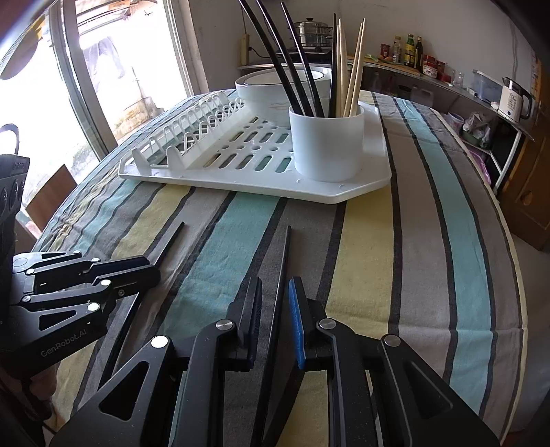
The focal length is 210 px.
the black chopstick near x=284, y=261 depth estimate: 13.2 cm
depth gap the point at x=208, y=289 vs the point at x=257, y=363: 3.0 cm
distance from the point at x=257, y=363 to the black chopstick near x=284, y=261: 6.4 cm
true distance the point at x=351, y=306 to the point at x=274, y=187: 9.9 cm
